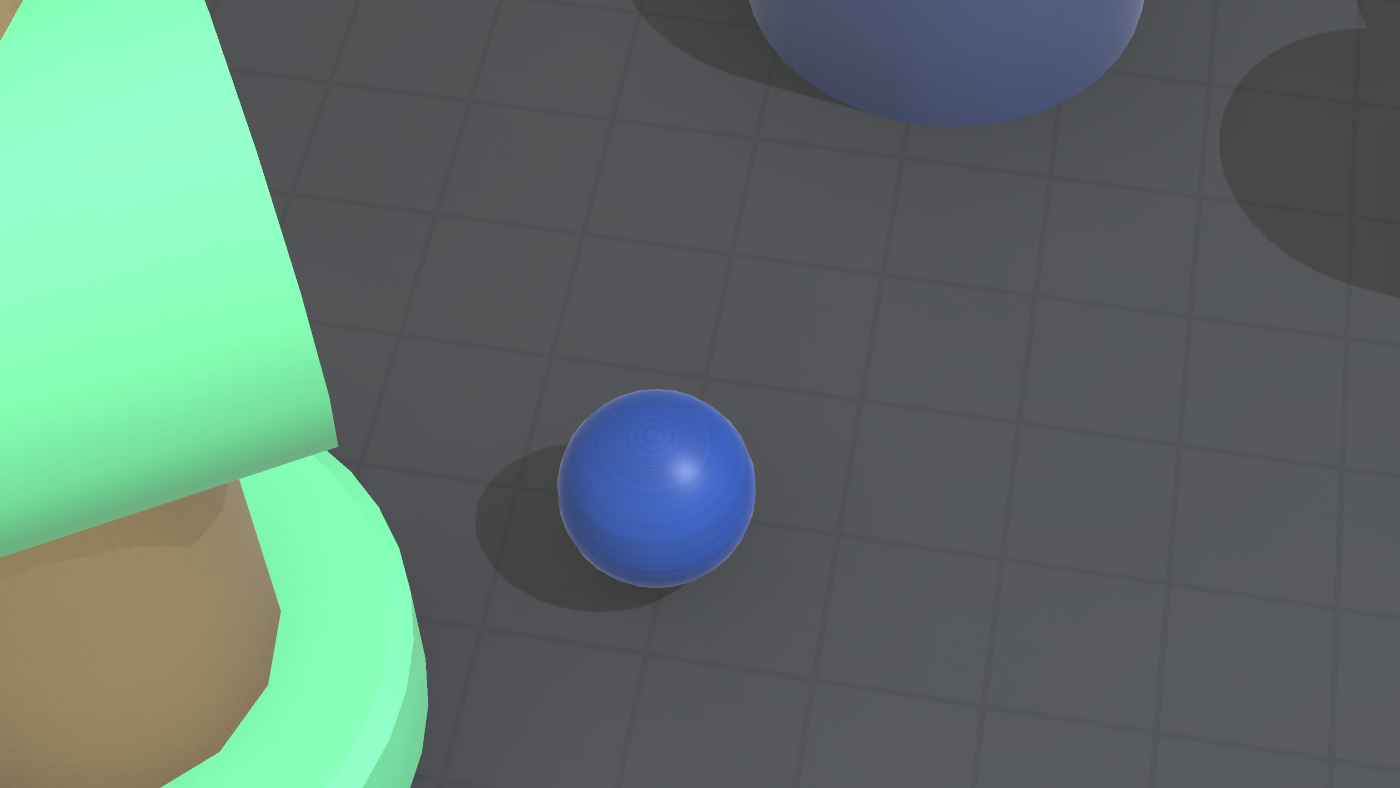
The vector from the point at x=38, y=728 to the ball at x=656, y=488 has a length of 0.125 m.
As for the ball at x=656, y=488 and the point at x=665, y=283, the farther away is the point at x=665, y=283.
The camera's distance to the point at x=1364, y=201 comes out to 0.553 m.
